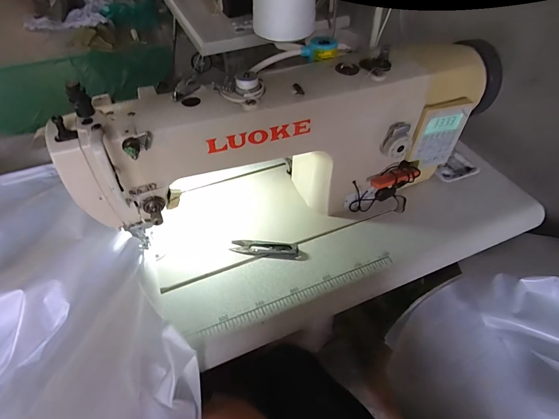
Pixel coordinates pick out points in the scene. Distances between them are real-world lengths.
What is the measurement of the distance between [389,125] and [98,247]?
43.3 cm

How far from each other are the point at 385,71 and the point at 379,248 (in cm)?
25.2

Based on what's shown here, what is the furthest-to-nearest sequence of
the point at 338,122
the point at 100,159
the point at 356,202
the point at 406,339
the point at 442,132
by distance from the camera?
the point at 406,339 → the point at 356,202 → the point at 442,132 → the point at 338,122 → the point at 100,159

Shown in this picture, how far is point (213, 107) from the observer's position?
0.38 m

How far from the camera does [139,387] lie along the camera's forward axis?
0.35 meters

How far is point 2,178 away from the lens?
57.7cm

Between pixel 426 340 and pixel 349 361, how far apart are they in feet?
1.86

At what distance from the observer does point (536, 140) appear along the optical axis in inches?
30.71

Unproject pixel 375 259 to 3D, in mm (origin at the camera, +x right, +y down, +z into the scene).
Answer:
(143, 74, 500)

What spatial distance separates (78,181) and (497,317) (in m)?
0.68

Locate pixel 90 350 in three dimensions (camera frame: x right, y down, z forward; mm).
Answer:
(-189, 142, 337)

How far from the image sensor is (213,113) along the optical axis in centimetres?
36.9

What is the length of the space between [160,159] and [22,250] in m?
0.28

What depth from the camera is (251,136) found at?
1.275 ft

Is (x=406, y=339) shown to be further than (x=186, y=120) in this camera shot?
Yes

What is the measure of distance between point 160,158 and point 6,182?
388 millimetres

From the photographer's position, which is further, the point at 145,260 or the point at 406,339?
the point at 406,339

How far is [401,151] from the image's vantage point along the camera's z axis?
18.65 inches

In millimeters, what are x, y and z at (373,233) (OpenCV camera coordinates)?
(150, 38, 534)

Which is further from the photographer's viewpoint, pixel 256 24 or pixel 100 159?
pixel 256 24

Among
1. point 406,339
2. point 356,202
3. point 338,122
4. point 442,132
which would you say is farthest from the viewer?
point 406,339

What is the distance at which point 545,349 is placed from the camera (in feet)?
1.84

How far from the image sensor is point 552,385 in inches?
20.77
